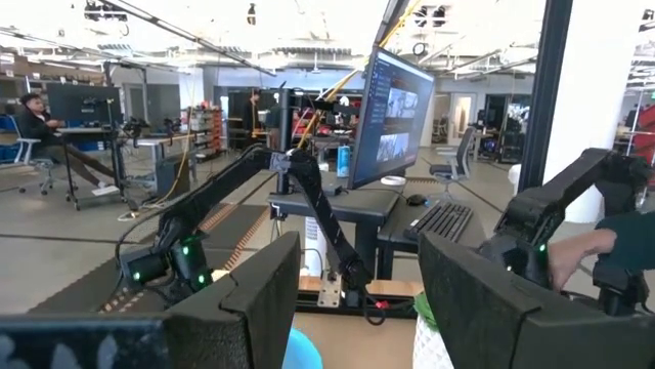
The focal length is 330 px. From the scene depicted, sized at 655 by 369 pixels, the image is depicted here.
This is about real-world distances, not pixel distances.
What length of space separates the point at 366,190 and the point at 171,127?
490.1 cm

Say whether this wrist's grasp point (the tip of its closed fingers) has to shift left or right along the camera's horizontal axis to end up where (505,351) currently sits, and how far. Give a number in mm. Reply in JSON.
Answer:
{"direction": "right", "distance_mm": 23}

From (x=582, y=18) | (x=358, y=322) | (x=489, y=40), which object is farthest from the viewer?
(x=489, y=40)

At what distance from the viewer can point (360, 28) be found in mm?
5424

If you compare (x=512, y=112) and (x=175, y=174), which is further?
(x=512, y=112)

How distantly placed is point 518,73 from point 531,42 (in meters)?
0.494

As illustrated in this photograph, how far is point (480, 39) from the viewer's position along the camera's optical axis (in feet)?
17.643

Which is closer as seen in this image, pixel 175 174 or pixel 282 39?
pixel 175 174

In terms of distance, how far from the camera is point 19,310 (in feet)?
7.098

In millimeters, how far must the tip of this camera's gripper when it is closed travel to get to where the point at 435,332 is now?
514

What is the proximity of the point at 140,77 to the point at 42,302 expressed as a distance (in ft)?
14.533

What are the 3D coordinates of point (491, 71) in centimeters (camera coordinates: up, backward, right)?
(194.9, -551.7, 270.3)

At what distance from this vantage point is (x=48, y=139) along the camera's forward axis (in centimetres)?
407.9

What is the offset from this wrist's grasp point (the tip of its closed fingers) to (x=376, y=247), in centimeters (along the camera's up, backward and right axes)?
(-19.6, -108.3, 15.4)

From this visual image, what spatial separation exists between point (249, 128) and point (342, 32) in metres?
2.360

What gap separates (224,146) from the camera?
6.187 m

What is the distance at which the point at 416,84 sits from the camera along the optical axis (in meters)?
1.271

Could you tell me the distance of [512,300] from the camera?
62 mm

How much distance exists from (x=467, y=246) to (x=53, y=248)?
11.827 ft

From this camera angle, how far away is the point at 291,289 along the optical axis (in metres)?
0.089

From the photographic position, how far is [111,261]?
111.90 inches

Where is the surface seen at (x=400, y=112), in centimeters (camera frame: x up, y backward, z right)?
(27.8, -122.4, 25.9)

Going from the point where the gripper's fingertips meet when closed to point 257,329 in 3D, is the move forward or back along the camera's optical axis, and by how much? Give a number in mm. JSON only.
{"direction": "back", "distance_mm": 46}

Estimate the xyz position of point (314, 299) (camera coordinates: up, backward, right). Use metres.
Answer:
(-0.277, -0.820, -0.039)

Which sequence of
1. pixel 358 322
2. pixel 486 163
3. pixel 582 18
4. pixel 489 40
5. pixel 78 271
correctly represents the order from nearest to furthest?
1. pixel 358 322
2. pixel 78 271
3. pixel 582 18
4. pixel 489 40
5. pixel 486 163

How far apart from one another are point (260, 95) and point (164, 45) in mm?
1777
